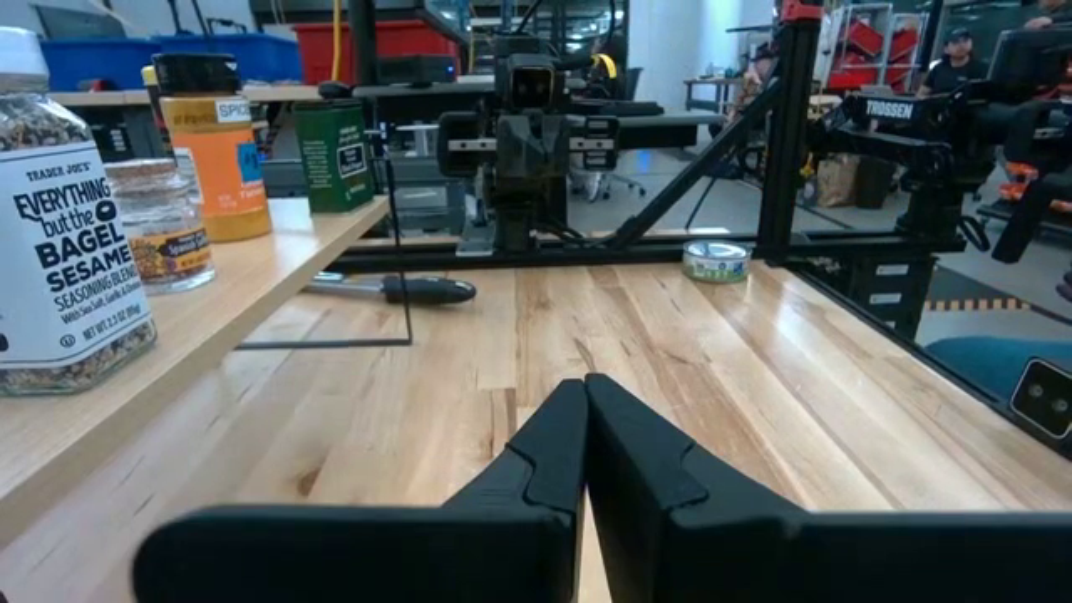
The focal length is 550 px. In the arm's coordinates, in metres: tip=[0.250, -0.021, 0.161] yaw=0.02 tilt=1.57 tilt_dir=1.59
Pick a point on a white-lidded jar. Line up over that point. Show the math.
White-lidded jar: at (69, 235)
Spot straight below the gripper: below the picture
Offset right in the picture ≈ -0.156 m
Offset up in the picture ≈ 0.068 m
Picture right, in the arm's axes = (cos(yaw), sin(yaw)) = (cos(0.02), sin(0.02)) = (1.000, 0.020)
Picture up, in the arm's axes = (-sin(yaw), cos(yaw)) = (-0.020, 1.000)
Move = offset right × picture right + offset up × picture up = -0.156 × (1.000, 0.020) + 0.068 × (-0.020, 1.000) = (-0.157, 0.065) m
New position = tip + move = (0.250, -0.021) + (-0.157, 0.065) = (0.093, 0.044) m
Length of the move = √((-0.157)² + 0.065²) = 0.170 m
Lined up before the move (within 0.02 m)? 0.170 ≥ 0.02, so no
